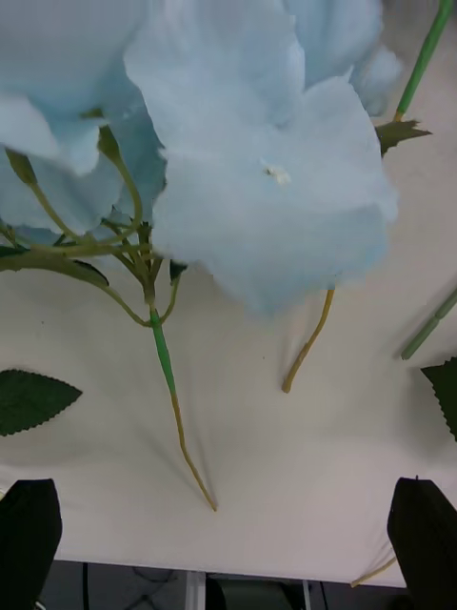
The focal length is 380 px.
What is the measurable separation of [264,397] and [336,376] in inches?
1.89

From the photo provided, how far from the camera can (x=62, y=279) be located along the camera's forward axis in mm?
182

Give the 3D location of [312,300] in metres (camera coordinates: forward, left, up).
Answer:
(0.212, -0.049, 0.003)

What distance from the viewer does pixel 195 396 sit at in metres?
0.22

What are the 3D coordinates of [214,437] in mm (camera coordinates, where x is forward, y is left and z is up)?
(236, 7, -84)

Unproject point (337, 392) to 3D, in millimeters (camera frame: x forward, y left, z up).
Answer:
(240, -72, -56)

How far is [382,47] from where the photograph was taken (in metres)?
0.16

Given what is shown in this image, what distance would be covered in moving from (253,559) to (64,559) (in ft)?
0.46

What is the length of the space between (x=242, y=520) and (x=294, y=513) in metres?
0.04

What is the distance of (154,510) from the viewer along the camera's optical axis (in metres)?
0.25

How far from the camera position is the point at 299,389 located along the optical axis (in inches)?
9.21

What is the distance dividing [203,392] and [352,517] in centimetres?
17.7

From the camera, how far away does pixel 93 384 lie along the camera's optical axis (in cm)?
20.6

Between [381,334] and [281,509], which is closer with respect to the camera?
[381,334]

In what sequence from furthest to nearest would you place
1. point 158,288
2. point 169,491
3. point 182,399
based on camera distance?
point 169,491
point 182,399
point 158,288

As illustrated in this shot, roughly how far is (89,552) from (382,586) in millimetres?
268

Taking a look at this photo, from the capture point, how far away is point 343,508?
28.6 centimetres

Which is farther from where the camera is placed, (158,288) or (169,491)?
(169,491)

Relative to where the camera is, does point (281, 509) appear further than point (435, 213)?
Yes

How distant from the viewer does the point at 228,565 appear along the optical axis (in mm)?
287

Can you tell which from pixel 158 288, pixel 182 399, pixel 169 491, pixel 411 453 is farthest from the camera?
pixel 411 453

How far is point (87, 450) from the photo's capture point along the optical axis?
0.22 metres

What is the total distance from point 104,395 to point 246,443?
97 millimetres
